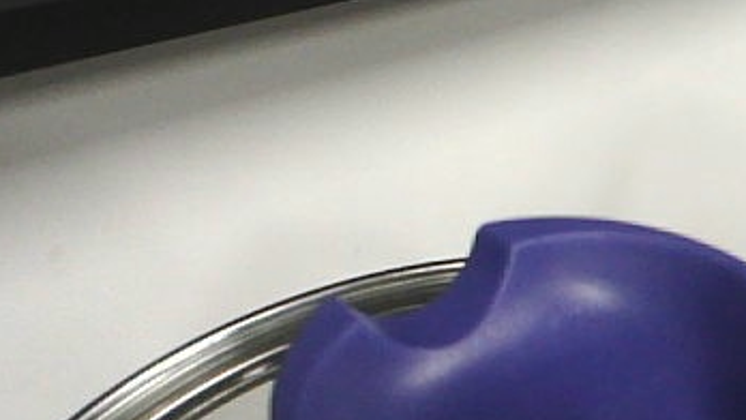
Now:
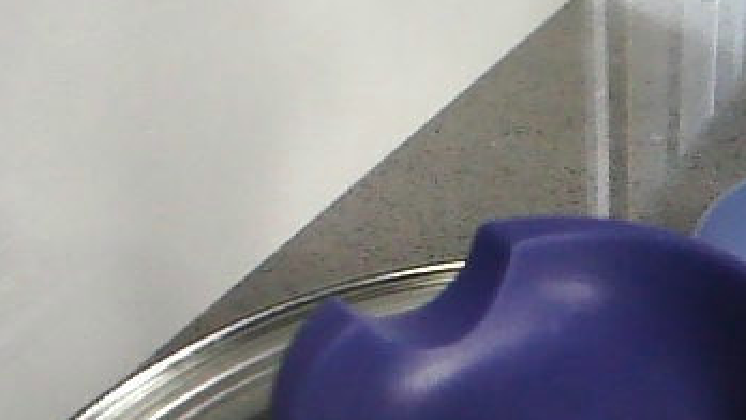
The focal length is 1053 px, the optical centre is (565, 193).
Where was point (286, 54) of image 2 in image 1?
out of view
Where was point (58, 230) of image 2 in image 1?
hidden
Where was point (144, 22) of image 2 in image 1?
out of view
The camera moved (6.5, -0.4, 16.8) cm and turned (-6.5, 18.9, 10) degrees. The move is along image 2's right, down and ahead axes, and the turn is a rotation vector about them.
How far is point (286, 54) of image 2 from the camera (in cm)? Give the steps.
In image 1: out of view, so can't triangulate
Depth by eye ≈ 49.1 cm
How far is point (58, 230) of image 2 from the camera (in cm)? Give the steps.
In image 1: hidden, so can't triangulate
Depth by eye ≈ 39.0 cm
